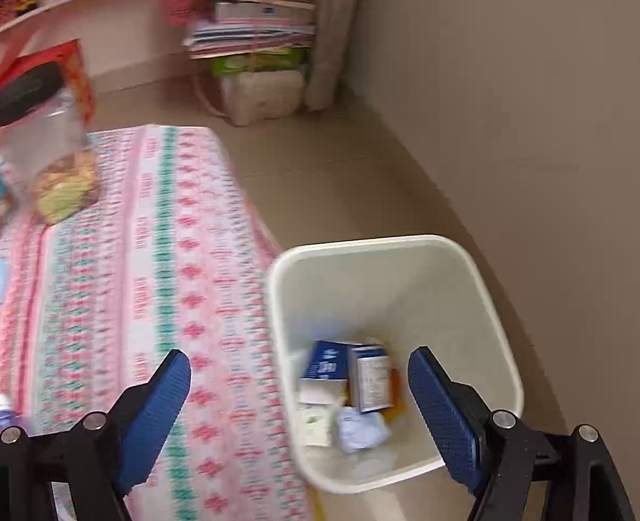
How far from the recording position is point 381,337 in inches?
19.76

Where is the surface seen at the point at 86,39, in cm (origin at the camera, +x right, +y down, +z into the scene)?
(-77.6, -76.5, 70.0)

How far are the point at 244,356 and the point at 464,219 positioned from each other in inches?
20.99

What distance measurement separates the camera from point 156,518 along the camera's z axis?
0.162 metres

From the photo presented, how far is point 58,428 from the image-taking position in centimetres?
18.0

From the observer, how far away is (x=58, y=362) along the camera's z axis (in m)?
0.211

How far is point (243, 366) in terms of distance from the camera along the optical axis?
24.5cm

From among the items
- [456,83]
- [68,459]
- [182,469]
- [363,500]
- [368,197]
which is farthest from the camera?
[368,197]

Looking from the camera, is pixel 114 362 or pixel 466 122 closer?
pixel 114 362

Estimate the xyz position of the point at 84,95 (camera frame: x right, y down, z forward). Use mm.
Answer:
(-758, -551, 761)

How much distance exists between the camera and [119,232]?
0.950 ft

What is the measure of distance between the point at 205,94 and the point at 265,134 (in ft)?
0.796

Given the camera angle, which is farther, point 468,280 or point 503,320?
point 503,320

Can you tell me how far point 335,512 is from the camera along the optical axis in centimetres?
38.1

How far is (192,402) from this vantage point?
221 mm

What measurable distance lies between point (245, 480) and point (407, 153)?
0.730m

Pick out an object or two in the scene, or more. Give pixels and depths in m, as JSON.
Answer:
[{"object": "patterned tablecloth", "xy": [179, 247], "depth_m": 0.290}, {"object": "white trash bin", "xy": [439, 307], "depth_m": 0.377}, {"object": "bag", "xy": [259, 55], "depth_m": 0.698}]

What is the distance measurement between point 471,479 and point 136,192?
0.380 meters
